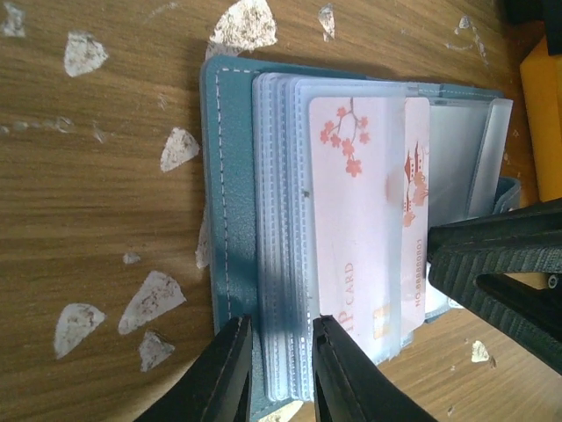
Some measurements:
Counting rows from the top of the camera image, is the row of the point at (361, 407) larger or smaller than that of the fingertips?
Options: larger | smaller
larger
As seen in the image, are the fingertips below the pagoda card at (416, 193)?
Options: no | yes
yes
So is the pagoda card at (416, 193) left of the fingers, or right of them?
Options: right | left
right
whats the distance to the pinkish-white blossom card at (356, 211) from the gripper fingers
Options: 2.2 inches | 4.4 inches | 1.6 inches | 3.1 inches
1.6 inches
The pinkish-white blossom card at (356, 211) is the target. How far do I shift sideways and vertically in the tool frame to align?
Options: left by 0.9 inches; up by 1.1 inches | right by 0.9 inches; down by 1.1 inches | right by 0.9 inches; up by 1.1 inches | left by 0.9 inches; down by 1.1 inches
right by 0.9 inches; up by 1.1 inches
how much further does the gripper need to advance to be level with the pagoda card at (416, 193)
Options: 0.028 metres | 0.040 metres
0.040 metres
